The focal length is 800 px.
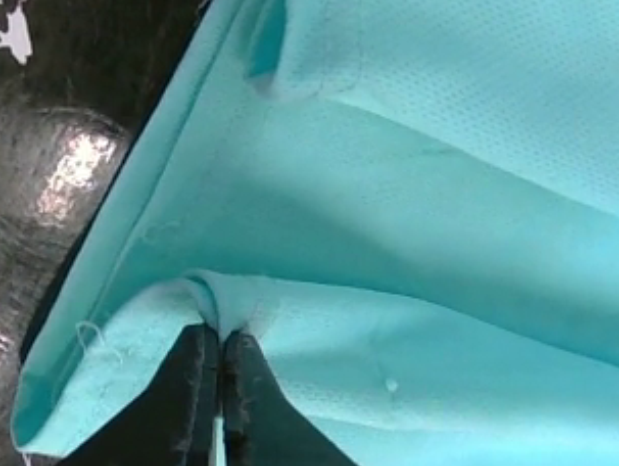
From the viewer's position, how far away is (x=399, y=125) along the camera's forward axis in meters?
0.17

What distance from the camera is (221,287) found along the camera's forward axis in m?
0.17

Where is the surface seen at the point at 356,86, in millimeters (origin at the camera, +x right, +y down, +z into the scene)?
(9, -28, 157)

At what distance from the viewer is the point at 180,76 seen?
15.3cm

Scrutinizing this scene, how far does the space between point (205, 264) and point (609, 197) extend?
0.09 metres

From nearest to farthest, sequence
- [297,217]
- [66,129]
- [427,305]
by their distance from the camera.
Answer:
[66,129] < [297,217] < [427,305]

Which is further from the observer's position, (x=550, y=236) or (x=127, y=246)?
(x=550, y=236)

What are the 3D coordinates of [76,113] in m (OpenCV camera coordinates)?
(-0.046, -0.023, 0.152)

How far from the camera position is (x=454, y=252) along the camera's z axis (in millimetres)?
193

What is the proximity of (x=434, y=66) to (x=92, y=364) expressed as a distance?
101 mm

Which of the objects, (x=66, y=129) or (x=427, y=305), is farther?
(x=427, y=305)

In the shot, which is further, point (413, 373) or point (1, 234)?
point (413, 373)

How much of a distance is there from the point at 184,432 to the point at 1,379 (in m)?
0.11

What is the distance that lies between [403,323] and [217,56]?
7.9cm

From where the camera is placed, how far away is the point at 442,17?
152 millimetres

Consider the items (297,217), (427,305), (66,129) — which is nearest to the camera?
(66,129)

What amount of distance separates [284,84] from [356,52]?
0.58 inches

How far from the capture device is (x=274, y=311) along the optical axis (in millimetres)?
171

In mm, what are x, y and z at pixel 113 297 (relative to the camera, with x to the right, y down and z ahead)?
(-44, 15, 177)

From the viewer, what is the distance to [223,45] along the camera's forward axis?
0.15m

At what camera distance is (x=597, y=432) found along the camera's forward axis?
22.3cm

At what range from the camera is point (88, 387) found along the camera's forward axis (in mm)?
187

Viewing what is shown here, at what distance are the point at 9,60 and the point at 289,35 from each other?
0.170ft
